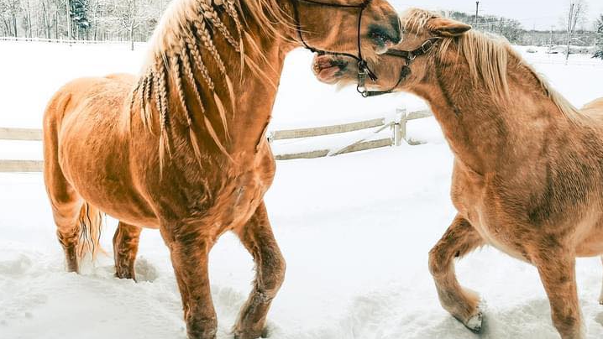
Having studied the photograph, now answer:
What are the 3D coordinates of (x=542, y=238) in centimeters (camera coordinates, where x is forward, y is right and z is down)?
(212, 115, 33)

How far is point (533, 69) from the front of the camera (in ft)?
7.51

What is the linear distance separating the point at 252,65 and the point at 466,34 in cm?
109

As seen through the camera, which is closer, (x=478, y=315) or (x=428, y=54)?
(x=428, y=54)

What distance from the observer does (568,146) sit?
219cm

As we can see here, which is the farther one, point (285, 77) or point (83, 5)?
point (83, 5)

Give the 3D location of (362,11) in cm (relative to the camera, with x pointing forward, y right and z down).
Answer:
(184, 25, -65)

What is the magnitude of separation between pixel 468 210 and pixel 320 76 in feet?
3.50

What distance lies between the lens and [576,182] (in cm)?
214

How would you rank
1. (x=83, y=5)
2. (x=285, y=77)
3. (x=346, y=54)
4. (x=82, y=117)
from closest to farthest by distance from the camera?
(x=346, y=54)
(x=82, y=117)
(x=285, y=77)
(x=83, y=5)

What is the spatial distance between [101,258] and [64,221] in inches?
30.2

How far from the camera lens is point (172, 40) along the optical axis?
77.9 inches

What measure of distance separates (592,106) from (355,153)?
17.2 ft

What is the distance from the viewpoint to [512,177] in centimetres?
213

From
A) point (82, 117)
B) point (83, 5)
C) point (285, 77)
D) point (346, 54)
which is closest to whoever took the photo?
point (346, 54)

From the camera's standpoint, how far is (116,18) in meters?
35.6

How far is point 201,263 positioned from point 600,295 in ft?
9.36

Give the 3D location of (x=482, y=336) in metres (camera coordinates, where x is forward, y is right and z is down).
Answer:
(2.72, 1.09, 1.01)

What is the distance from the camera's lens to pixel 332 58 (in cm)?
212

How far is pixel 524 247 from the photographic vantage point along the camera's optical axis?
2.16 metres

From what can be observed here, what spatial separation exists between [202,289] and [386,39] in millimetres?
1407

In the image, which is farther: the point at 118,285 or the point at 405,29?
the point at 118,285

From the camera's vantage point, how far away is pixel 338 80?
2178 mm
